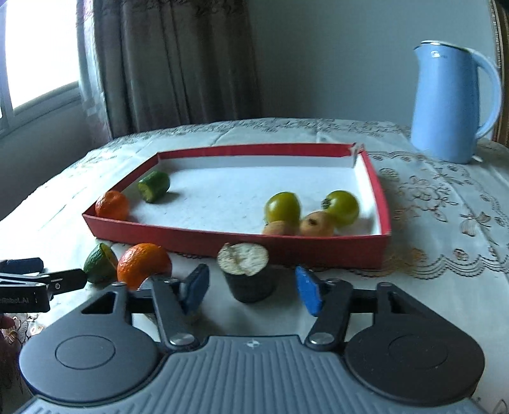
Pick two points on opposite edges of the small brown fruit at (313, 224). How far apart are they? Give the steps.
Actual size ≈ 2.7 cm
Edges: (300, 224), (333, 224)
Apparent size = 333 − 300 = 33 px
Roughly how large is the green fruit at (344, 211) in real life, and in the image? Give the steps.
Actual size ≈ 3.3 cm
Edges: (330, 192), (353, 222)
Apparent size = √((353 − 330)² + (222 − 192)²) = 38 px
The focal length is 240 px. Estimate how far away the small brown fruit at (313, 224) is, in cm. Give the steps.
Depth = focal length × actual size / apparent size = 240 × 2.7 / 33 = 19.6 cm
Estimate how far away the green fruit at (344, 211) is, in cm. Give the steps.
Depth = focal length × actual size / apparent size = 240 × 3.3 / 38 = 20.8 cm
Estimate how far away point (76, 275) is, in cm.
15.7
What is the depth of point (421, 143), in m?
0.360
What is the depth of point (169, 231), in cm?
18.5
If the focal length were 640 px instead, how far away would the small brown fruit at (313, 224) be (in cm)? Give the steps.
Depth = focal length × actual size / apparent size = 640 × 2.7 / 33 = 52.4 cm
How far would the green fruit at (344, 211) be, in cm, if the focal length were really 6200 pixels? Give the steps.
Depth = focal length × actual size / apparent size = 6200 × 3.3 / 38 = 538.4 cm
